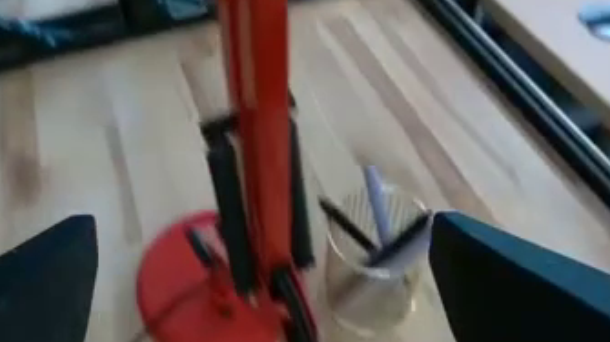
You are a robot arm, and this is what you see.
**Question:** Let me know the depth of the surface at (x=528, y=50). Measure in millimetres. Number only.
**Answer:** 793

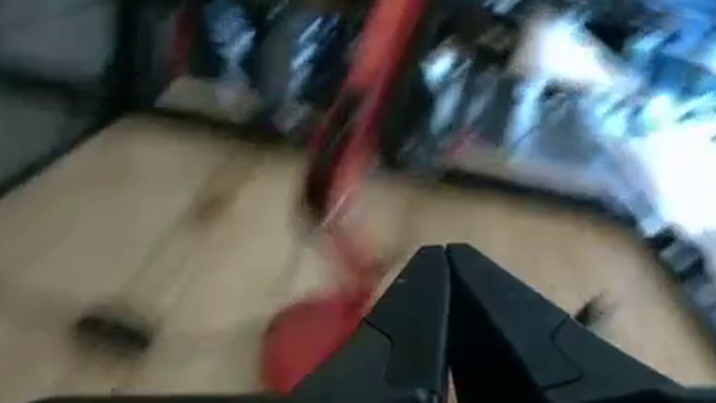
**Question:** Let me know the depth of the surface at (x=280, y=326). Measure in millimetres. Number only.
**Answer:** 463

